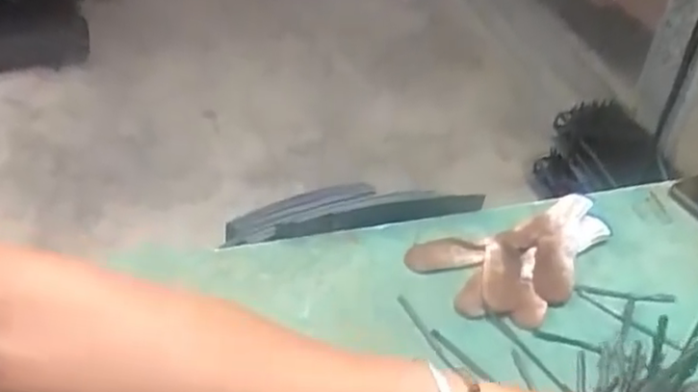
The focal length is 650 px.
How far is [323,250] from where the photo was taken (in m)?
0.578

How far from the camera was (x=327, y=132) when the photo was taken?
1753 mm

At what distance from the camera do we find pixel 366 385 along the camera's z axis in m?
0.314

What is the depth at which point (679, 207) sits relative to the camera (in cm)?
62.3

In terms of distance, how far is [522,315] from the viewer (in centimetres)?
52.3

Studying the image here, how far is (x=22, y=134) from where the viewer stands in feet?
5.860

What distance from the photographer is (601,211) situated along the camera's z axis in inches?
23.61

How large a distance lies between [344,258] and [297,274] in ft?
0.144

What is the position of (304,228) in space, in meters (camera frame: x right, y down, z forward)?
(-0.040, 0.030, 0.588)

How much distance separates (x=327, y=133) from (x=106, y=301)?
1502 mm

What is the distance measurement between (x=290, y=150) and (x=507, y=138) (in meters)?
0.577

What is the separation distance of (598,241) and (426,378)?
1.014ft

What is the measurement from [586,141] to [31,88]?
4.837ft

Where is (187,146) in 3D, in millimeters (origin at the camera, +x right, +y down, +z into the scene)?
(-423, -128, 1701)

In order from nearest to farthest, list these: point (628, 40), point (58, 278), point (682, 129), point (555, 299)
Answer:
point (58, 278), point (555, 299), point (682, 129), point (628, 40)

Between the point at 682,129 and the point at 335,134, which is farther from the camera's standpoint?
the point at 335,134

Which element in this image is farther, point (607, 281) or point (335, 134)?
point (335, 134)

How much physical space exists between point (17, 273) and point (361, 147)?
58.61 inches

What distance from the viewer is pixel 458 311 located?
53.1 cm

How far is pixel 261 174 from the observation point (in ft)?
5.612

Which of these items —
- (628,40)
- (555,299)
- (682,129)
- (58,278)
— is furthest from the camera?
(628,40)

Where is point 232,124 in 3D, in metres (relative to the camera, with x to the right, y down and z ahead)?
(-0.323, -0.198, 1.805)
